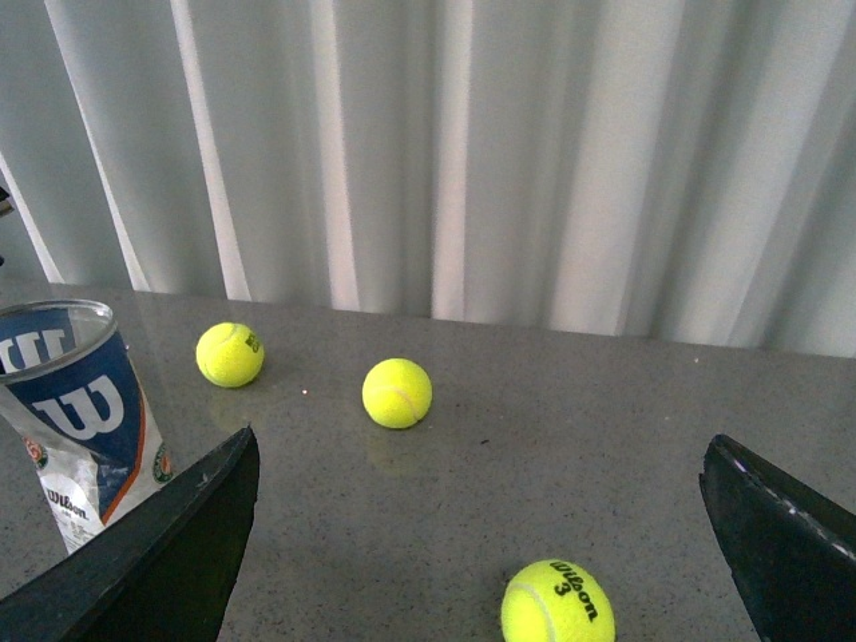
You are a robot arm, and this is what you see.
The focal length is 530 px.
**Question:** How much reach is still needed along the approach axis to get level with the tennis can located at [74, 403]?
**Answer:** 13.3 centimetres

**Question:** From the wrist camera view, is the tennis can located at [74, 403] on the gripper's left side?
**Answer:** yep

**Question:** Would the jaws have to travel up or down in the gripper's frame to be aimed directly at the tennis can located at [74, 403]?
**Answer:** down

